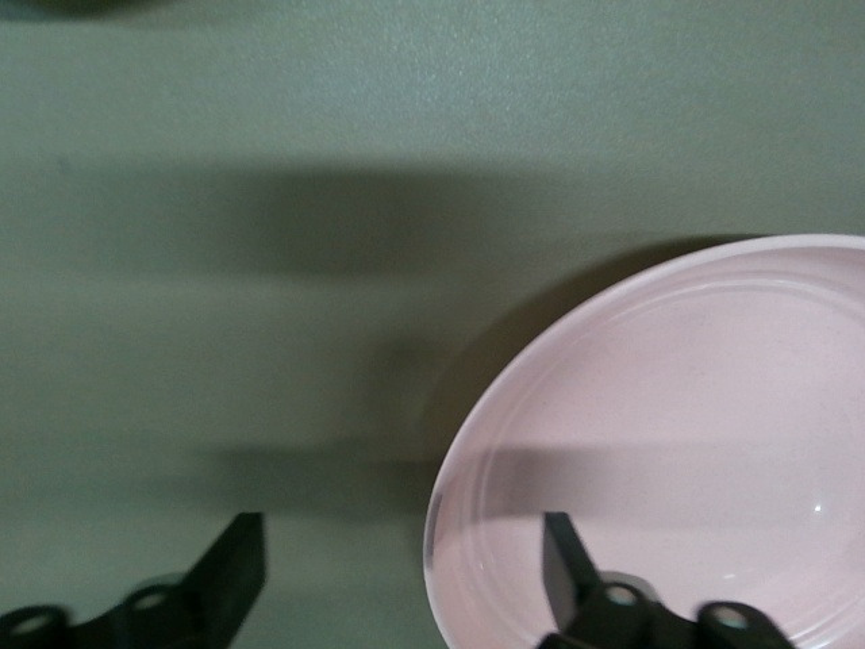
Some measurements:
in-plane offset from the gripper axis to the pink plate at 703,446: 0.100m to the right, then 0.022m up
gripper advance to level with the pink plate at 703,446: 0.013m
